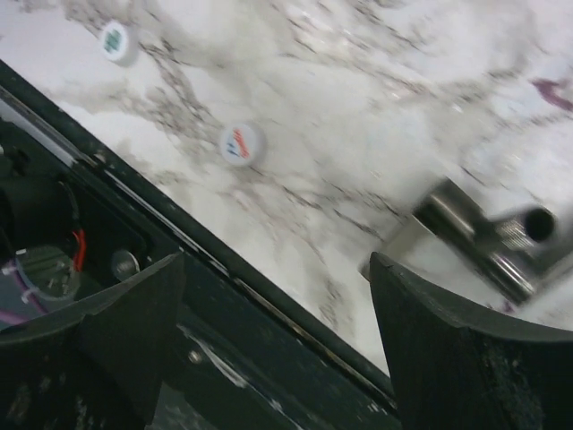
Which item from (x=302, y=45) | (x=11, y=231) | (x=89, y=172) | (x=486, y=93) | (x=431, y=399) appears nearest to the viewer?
(x=431, y=399)

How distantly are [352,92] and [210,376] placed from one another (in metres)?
0.26

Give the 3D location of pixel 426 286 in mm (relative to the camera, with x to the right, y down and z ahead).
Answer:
(41, 21, 105)

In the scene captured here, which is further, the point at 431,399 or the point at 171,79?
the point at 171,79

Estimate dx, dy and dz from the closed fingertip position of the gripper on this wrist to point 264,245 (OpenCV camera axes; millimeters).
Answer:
(-13, 3, 124)

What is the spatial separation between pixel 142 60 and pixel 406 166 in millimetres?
221

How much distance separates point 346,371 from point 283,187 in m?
0.15

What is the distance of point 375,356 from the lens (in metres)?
0.26

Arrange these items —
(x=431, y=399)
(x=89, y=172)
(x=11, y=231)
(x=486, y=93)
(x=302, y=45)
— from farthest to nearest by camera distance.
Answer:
(x=89, y=172), (x=11, y=231), (x=302, y=45), (x=486, y=93), (x=431, y=399)

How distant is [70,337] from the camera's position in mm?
74

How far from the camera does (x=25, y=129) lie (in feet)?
1.08

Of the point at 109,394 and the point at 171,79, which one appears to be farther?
the point at 171,79

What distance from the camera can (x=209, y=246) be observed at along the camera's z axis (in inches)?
11.44

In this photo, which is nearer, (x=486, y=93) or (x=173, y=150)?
(x=486, y=93)

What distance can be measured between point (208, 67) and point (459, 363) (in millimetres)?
257

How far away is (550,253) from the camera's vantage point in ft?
0.65

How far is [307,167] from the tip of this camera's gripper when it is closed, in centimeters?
11.8

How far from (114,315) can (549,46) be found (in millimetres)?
252

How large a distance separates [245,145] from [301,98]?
51 mm

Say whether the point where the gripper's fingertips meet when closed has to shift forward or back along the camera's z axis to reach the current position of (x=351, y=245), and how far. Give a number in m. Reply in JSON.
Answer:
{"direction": "forward", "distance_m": 0.102}

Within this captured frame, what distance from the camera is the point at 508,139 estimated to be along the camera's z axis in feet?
0.69

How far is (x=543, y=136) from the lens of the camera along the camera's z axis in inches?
8.03

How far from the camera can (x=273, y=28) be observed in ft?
0.80

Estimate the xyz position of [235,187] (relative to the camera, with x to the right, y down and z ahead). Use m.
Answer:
(-0.042, -0.023, 0.272)

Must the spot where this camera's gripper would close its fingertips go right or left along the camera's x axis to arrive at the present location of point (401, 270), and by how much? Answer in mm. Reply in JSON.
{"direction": "right", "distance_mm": 44}

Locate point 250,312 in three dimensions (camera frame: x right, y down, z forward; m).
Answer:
(-0.032, 0.077, 0.287)

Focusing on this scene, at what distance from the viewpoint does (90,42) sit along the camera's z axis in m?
0.29
